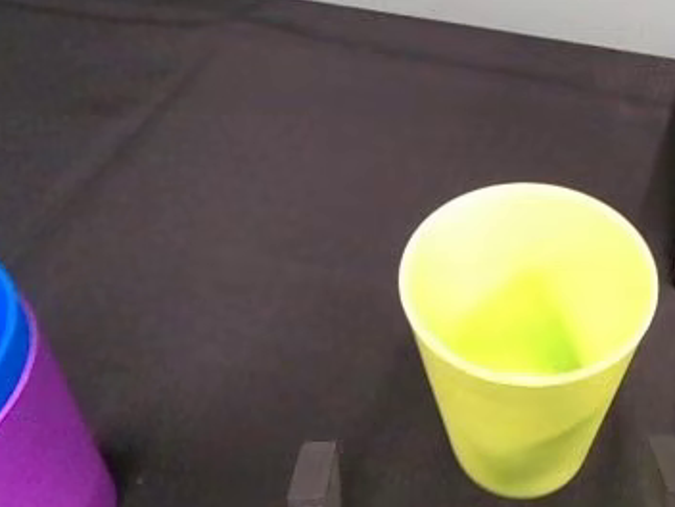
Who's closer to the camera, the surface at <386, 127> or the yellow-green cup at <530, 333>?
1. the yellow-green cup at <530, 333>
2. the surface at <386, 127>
1

